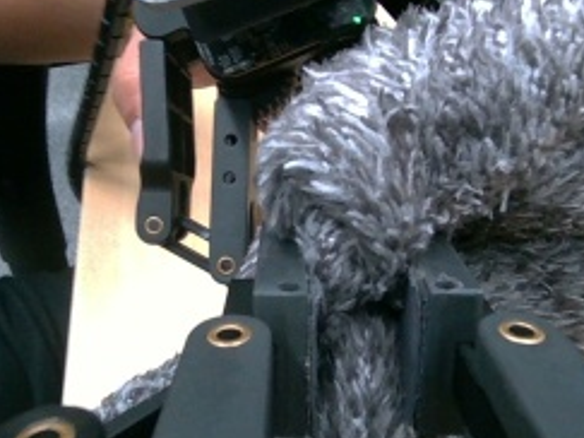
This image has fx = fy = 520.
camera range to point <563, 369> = 6.0 cm
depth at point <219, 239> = 13.7 cm
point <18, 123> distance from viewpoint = 41.7 cm
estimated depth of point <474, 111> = 7.9 cm
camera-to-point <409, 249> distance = 8.2 cm
